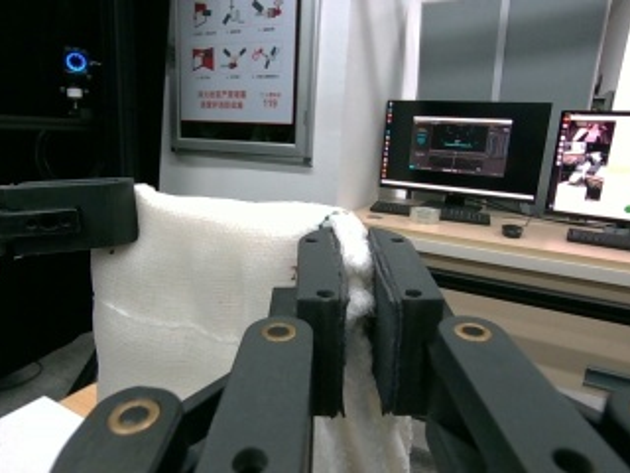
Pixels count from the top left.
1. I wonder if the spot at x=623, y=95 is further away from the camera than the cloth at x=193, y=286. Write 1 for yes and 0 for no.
1
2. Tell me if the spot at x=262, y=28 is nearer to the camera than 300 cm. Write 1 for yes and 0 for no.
1
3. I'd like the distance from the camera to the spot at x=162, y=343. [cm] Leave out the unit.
16.2
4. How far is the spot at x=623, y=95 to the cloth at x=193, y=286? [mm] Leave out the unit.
2899
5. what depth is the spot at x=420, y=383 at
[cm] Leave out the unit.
7.9
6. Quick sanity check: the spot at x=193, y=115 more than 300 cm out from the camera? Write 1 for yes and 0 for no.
0
